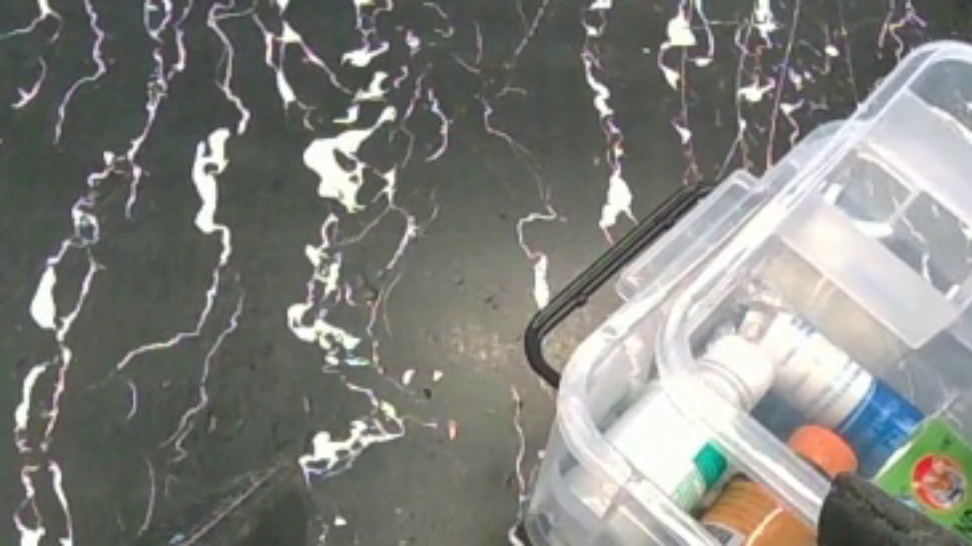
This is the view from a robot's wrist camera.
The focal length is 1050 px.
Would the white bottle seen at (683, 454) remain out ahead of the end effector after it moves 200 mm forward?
No
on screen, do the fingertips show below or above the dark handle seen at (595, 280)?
Below
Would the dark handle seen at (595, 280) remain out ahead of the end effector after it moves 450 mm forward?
No
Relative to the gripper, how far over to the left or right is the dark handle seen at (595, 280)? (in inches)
Right 0.4 in
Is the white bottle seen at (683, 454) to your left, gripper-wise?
No
